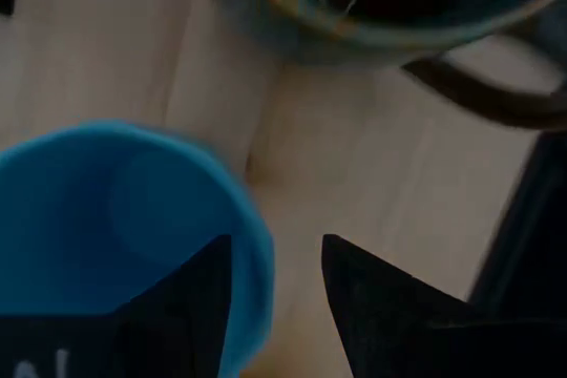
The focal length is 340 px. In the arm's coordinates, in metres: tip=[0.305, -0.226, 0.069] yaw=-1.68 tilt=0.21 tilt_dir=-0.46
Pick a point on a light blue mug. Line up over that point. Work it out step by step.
Light blue mug: at (153, 201)
Where the gripper would land: (259, 206)
Gap right in the image ~ -0.049 m
Gap up in the image ~ 0.009 m
Image right, in the arm's axes = (cos(yaw), sin(yaw)) = (cos(-1.68), sin(-1.68)) = (-0.109, -0.994)
Image up, in the arm's axes = (-sin(yaw), cos(yaw)) = (0.994, -0.109)
Move = gap right * image right + gap up * image up = -0.049 * (-0.109, -0.994) + 0.009 * (0.994, -0.109) = (0.014, 0.048) m
Target = tip + move = (0.305, -0.226) + (0.014, 0.048) = (0.319, -0.178) m
Length of the move = sqrt(0.014**2 + 0.048**2) = 0.050 m
Already lined up (within 0.02 m)? 0.050 >= 0.02, so no
